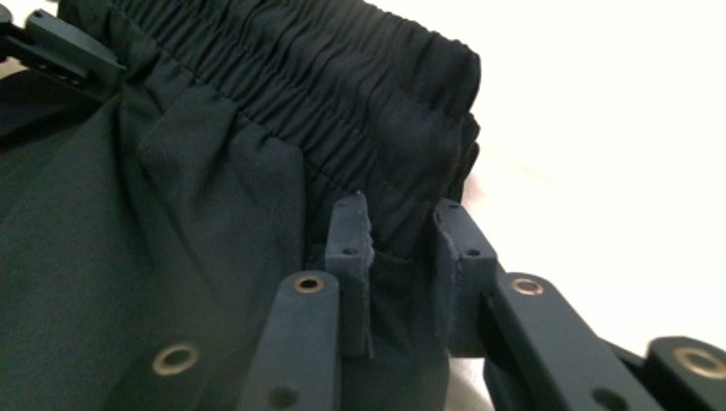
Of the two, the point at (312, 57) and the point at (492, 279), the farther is the point at (312, 57).
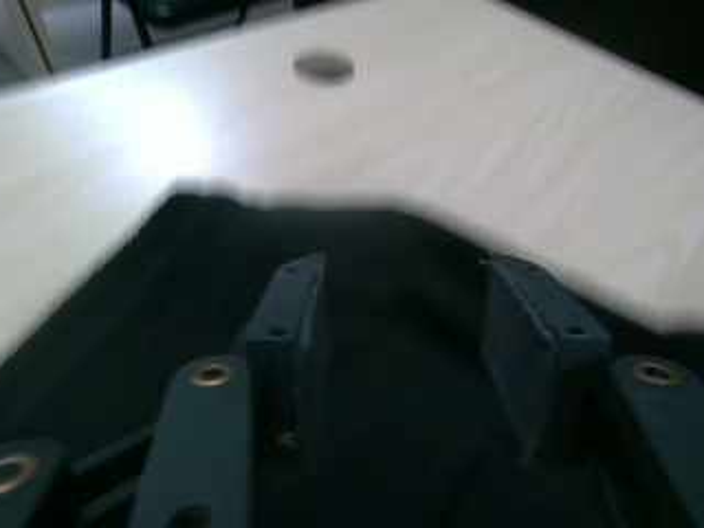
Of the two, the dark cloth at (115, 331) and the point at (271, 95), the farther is the point at (271, 95).
